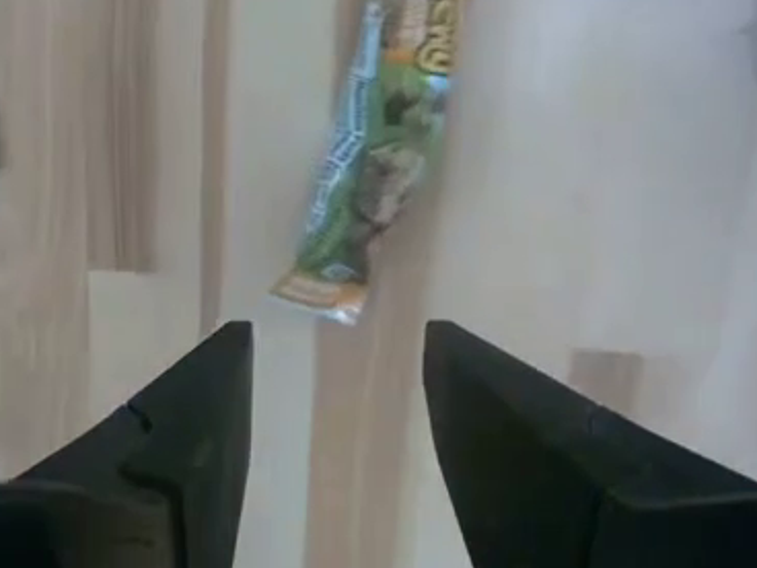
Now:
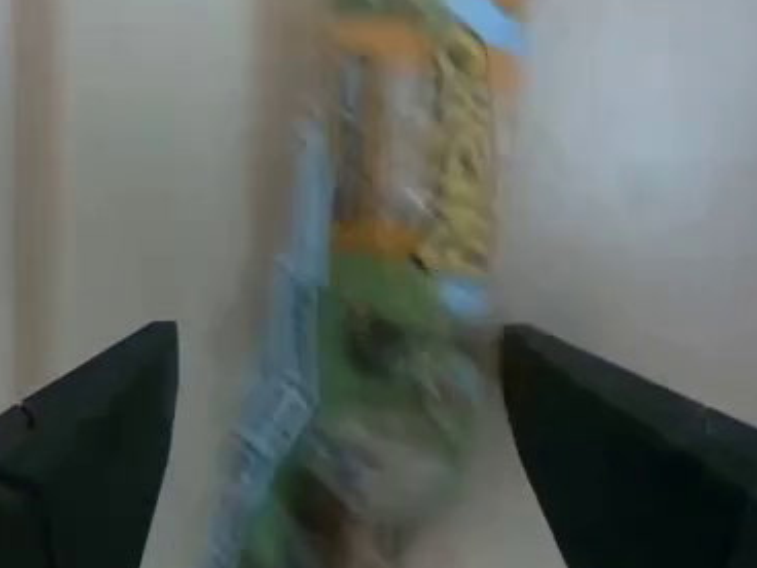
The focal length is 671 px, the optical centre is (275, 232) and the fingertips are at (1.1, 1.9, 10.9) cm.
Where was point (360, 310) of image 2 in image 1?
[389, 88]
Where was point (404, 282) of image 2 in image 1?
[411, 75]
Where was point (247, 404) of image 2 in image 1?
[328, 142]
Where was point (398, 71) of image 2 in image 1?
out of view
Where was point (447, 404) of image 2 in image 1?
[429, 132]
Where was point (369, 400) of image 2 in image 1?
[390, 136]
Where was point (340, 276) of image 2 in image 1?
[381, 72]
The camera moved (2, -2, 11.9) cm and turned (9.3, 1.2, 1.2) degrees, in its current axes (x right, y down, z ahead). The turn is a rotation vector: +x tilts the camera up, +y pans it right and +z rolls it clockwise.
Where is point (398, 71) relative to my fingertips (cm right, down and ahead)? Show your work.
Same point in image 1: out of view, so can't triangulate
Depth by eye ≈ 9.2 cm
Right of the camera = (x - centre x) × depth / focal length = (398 - 275) × 9.2 / 671 = 1.7 cm
Down from the camera = (y - centre y) × depth / focal length = (71 - 232) × 9.2 / 671 = -2.2 cm
From the fingertips = (right, down, depth) - fingertips = (1.7, -2.2, 9.2) - (1.1, 1.9, 10.9) = (0.6, -4.1, -1.7) cm
Would the fingertips close on that exact spot? no
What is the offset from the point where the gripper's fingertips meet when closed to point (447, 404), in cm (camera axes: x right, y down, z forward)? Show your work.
Same point in image 1: (429, 132)
Lens distortion: small
With the camera's turn undone = (429, 132) rotated by (-9.3, -1.2, -1.2) degrees = (412, 239)
Shift in y = 239 - 404 = -165 px
Pixels from centre = 239 - 232 = 7 px
Depth = (focal length × move down - pixels from centre × move ahead) / shift = (671 × (-2) - 7 × 11.9) / (-165) = (-1342 - 83.3) / (-165) = -1425.3 / (-165) = 8.6 cm
Right of the camera = (x - centre x) × depth / focal length = (447 - 275) × 8.6 / 671 = 2.2 cm
Down from the camera = (y - centre y) × depth / focal length = (404 - 232) × 8.6 / 671 = 2.2 cm
From the fingertips = (right, down, depth) - fingertips = (2.2, 2.2, 8.6) - (1.1, 1.9, 10.9) = (1.1, 0.3, -2.3) cm
Would the fingertips close on that exact spot? yes
